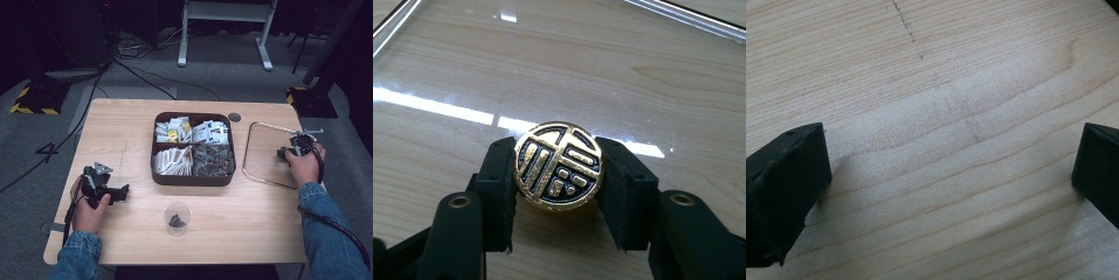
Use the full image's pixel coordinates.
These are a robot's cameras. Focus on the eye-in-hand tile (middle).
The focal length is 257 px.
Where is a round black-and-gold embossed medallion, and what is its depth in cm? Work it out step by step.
Position in the image: (558, 166)
Edges: (558, 121), (558, 209)
Span in pixels = 209 - 121 = 88 px
Actual span ~ 3.0 cm
Distance = focal length * actual span / span in pixels = 257 * 3.0 / 88 = 8.8 cm
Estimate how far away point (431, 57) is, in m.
0.15
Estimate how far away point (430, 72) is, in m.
0.14
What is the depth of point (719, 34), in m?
0.15
